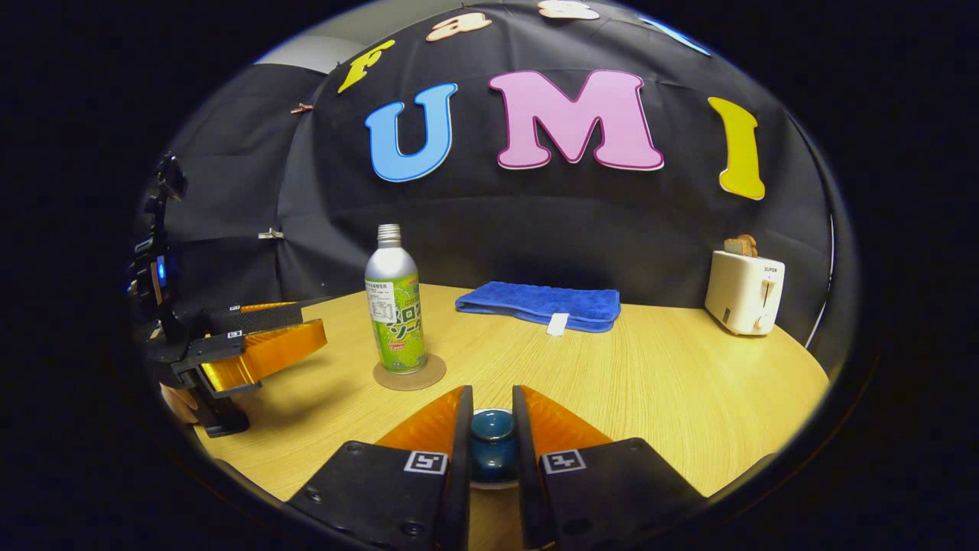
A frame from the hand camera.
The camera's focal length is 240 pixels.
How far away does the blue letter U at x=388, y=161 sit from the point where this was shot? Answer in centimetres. around 61.4 cm
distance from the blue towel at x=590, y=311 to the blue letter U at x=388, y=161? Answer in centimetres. around 71.7 cm
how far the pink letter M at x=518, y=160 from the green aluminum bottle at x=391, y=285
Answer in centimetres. around 44.5 cm
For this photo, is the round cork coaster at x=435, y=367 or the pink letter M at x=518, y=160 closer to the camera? the round cork coaster
